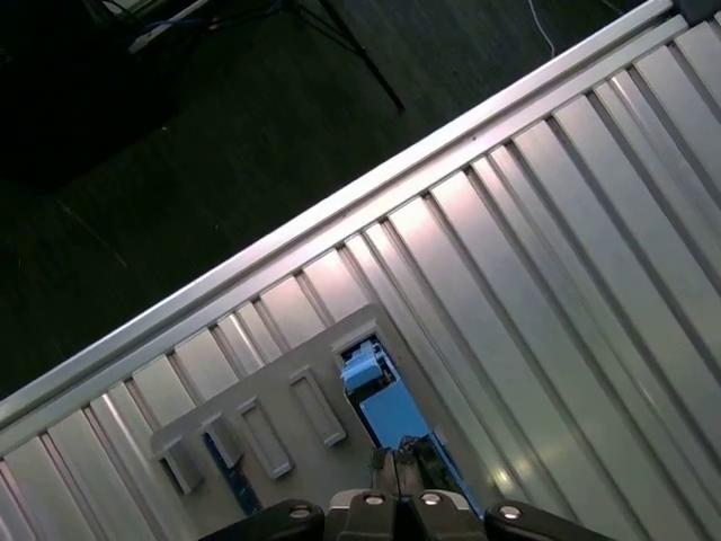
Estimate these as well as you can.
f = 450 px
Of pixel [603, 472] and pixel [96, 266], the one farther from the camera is pixel [96, 266].
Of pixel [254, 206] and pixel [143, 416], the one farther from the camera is pixel [254, 206].
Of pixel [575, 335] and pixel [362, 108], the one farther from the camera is pixel [362, 108].
